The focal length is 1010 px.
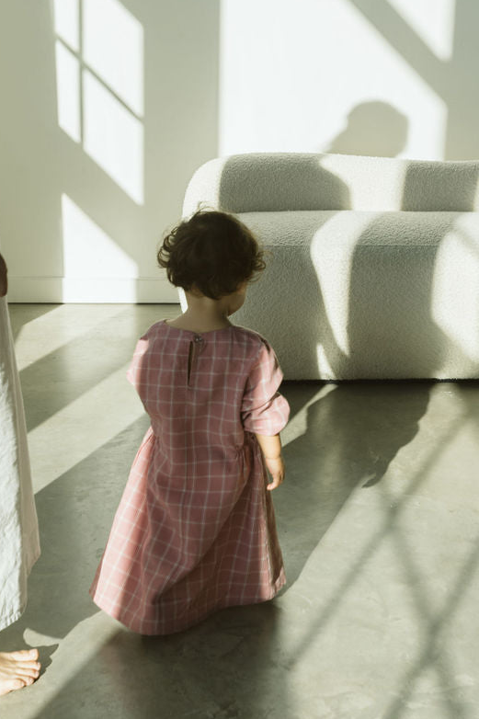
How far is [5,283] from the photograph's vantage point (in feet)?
4.56

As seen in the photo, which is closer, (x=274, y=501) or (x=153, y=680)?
(x=153, y=680)

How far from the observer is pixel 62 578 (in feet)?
6.74

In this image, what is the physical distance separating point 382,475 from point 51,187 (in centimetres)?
219

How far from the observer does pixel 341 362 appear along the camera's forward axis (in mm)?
3106

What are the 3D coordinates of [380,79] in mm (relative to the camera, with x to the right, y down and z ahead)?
(563, -1120, 3994)

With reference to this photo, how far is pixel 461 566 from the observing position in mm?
2066

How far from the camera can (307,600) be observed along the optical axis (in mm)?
1951

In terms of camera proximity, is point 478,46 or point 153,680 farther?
point 478,46

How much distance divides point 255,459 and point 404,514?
57 cm

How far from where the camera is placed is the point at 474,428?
280 centimetres

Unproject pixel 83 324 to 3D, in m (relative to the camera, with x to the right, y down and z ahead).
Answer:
(-0.60, -0.14, 3.88)

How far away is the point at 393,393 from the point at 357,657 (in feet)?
4.69

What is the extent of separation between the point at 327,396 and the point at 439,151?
1.48 metres

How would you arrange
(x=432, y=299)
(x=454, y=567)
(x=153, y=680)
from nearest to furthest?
1. (x=153, y=680)
2. (x=454, y=567)
3. (x=432, y=299)

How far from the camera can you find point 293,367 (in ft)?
10.2

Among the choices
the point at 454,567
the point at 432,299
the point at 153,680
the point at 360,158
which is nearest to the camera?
the point at 153,680

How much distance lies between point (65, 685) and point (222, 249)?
78 cm

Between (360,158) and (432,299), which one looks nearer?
(432,299)

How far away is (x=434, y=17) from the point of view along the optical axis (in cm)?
392

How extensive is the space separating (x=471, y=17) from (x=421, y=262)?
1.45 metres

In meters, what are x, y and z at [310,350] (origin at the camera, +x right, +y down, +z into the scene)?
(0.22, -0.03, 3.08)

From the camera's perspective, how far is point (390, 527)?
2237mm
